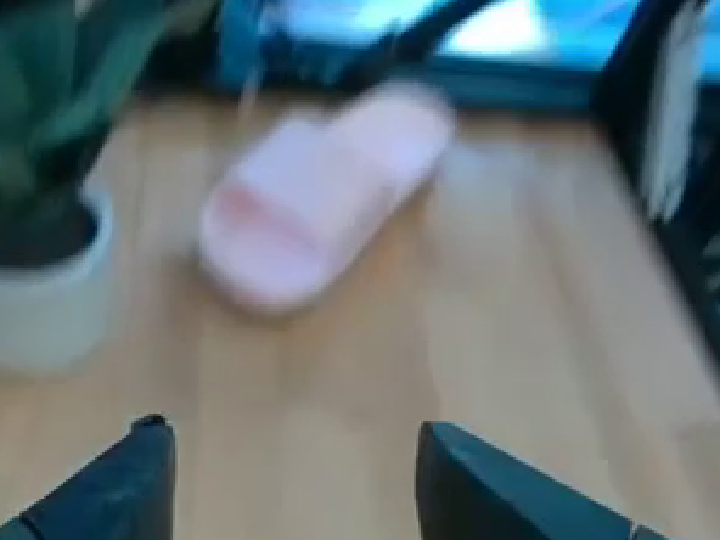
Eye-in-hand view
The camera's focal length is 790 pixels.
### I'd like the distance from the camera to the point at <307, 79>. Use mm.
650 millimetres

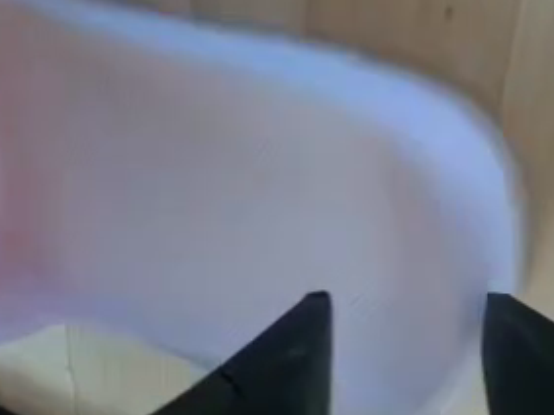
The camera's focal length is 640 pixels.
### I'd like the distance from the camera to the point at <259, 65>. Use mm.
154 millimetres

